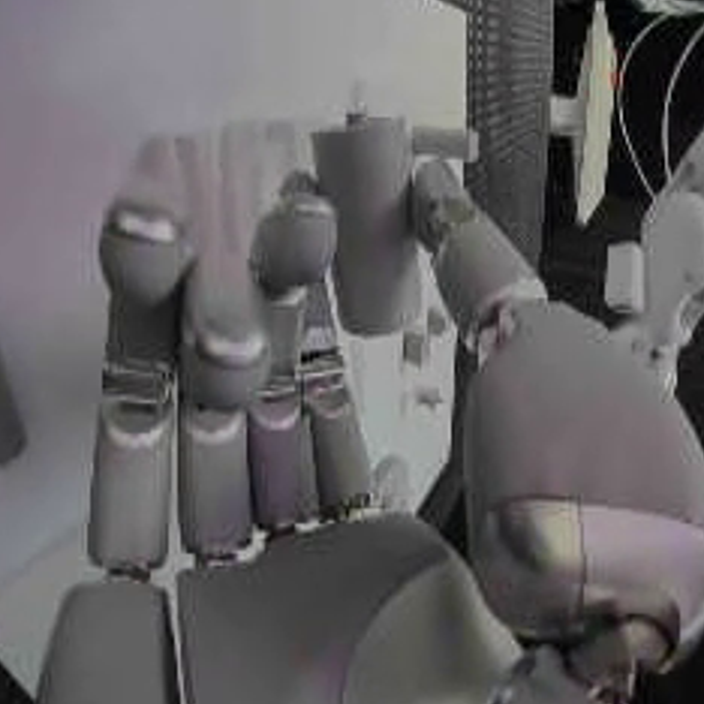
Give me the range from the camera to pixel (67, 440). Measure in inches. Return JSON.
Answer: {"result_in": 4.9}
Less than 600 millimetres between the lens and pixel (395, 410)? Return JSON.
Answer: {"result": true}
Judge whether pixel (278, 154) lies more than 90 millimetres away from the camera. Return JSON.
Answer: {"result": true}
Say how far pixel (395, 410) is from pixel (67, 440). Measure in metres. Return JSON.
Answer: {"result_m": 0.239}
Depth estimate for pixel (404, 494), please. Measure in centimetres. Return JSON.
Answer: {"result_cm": 33.1}
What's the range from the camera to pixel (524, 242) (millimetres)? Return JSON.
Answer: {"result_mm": 566}
